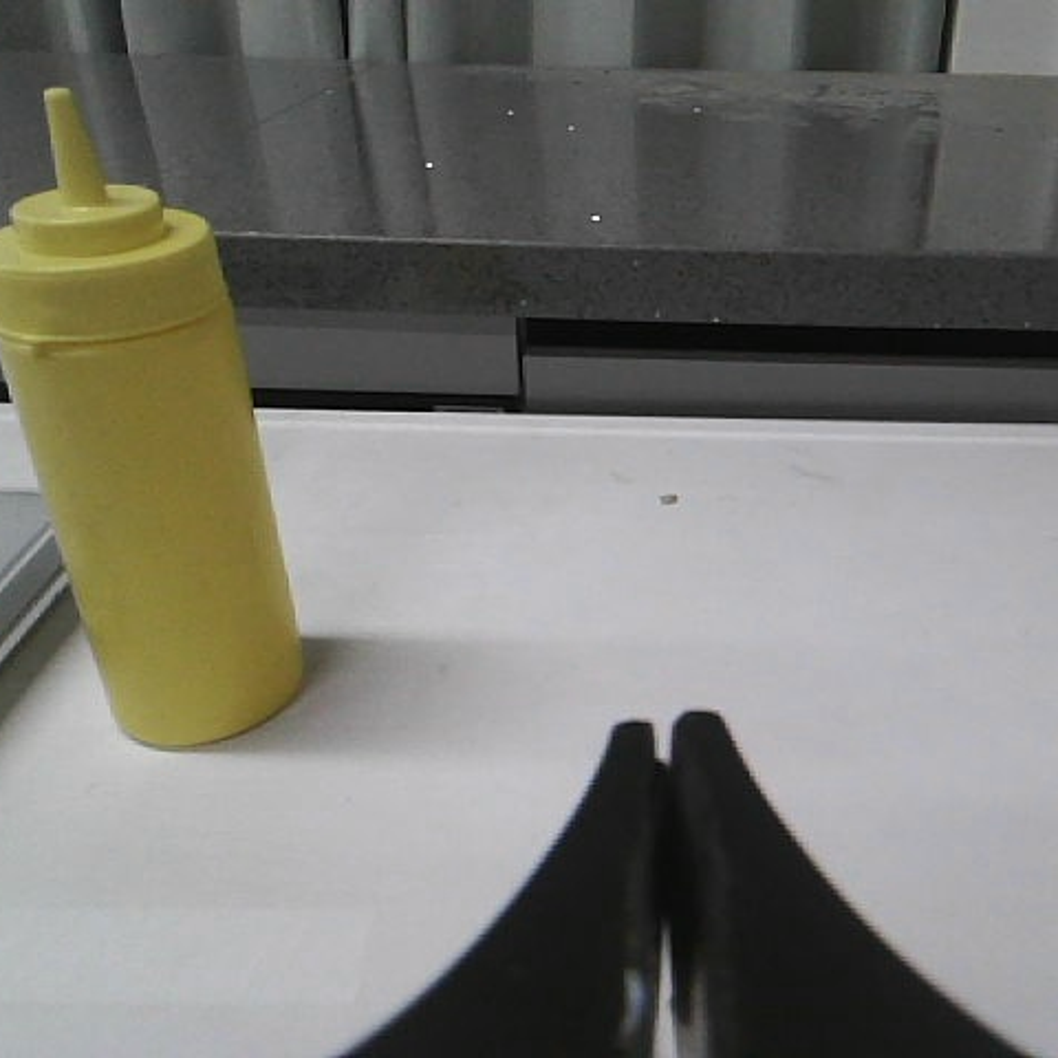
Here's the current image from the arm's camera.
> What's the end-to-end length of the bottle, in cm?
Roughly 19.8 cm
> How far does the camera sit from the bottle, in cm?
Roughly 28.5 cm
